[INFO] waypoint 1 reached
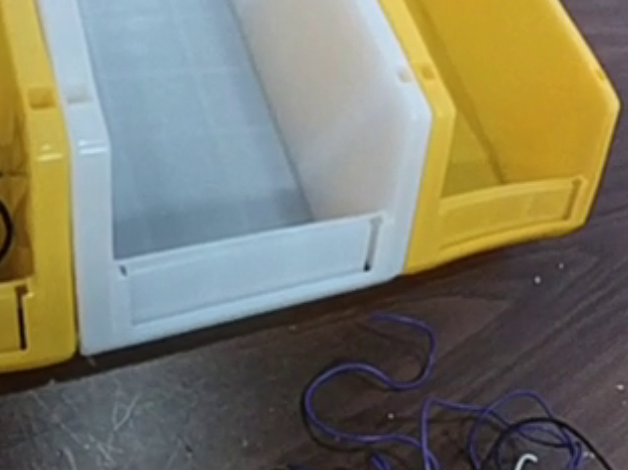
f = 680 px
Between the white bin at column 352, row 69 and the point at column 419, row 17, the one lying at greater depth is the point at column 419, row 17.
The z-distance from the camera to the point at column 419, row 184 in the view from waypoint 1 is 23.5 cm.
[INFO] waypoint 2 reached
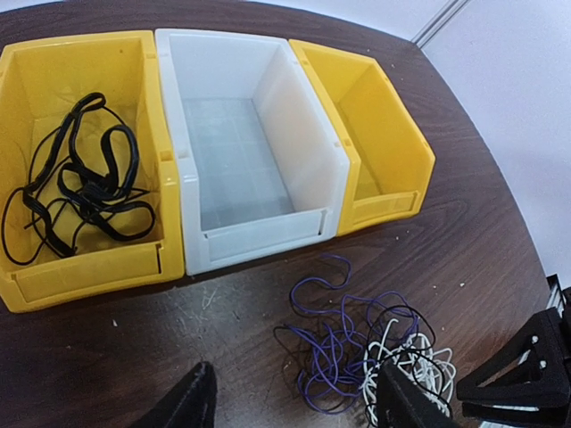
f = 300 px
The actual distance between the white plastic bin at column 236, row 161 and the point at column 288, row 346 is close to 16.3 cm.
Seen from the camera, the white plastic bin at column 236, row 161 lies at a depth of 26.1 cm.
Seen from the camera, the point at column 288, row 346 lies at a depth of 22.0 cm.
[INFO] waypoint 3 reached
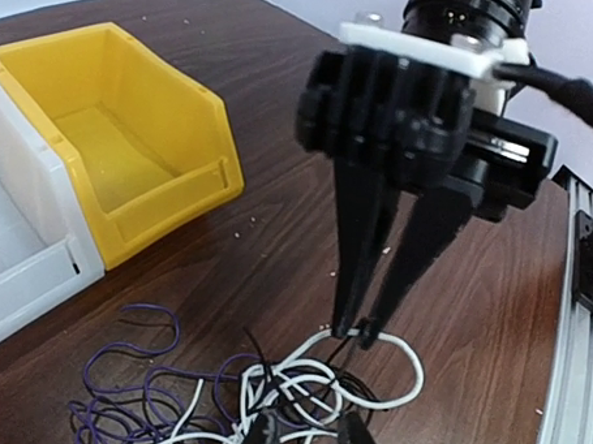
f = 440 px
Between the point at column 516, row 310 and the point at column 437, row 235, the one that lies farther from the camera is the point at column 516, row 310.
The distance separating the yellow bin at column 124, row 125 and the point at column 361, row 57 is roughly 31.8 cm.
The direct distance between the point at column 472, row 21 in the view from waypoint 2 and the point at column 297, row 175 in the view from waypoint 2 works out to 70.7 cm.
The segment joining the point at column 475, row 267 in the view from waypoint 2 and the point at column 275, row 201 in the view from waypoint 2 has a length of 30.8 cm.
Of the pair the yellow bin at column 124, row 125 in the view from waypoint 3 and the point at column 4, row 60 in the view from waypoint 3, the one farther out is the yellow bin at column 124, row 125 in the view from waypoint 3.
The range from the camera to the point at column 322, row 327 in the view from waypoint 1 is 26.3 cm.
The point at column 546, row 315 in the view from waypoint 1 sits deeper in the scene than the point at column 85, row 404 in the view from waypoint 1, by 11.0 cm.
